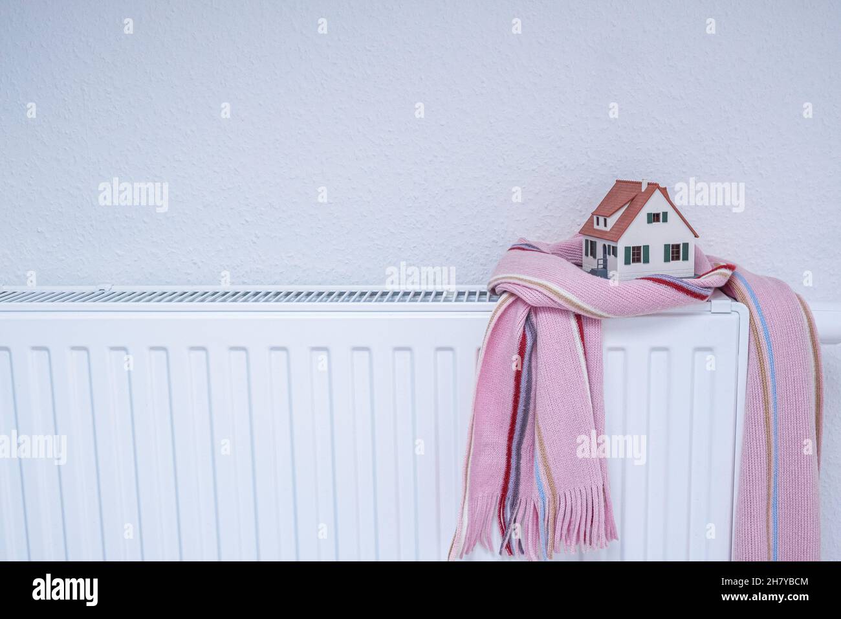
Input: what is distance between the pink knitted scarf seen at (571,406) and point (409,522)
Output: 18.4cm.
Input: distance point (301,64) and the miniature house model seen at (638,234)
Output: 34.1cm.
Input: Any idea how far point (796,26) is from point (577,144)?
Output: 21.8cm.
Input: Depth reading at the miniature house model?
Output: 107.9cm.
Input: What's the distance to point (577,144) from the camera position?
Output: 115.0cm.
Input: Depth of the pink knitted scarf from the viewer?
Output: 106.0cm.
